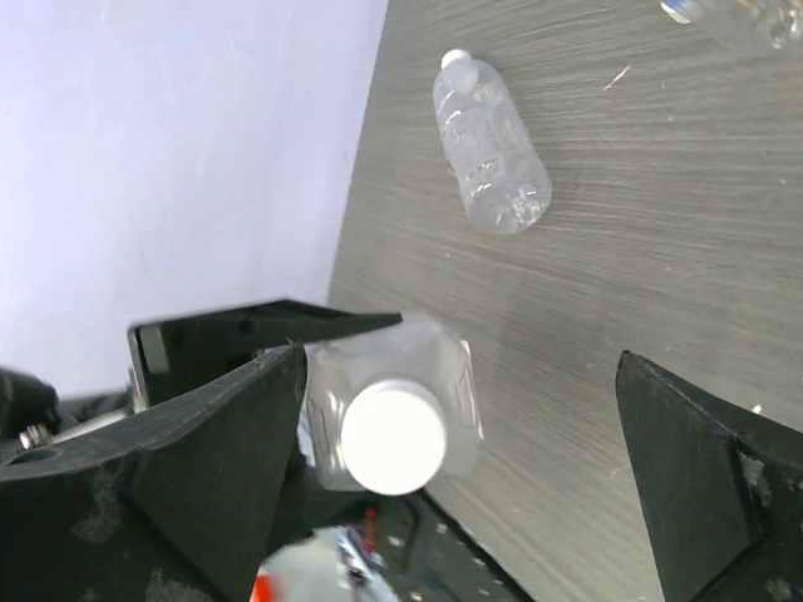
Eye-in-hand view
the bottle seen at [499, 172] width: 6 centimetres
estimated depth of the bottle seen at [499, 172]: 37 centimetres
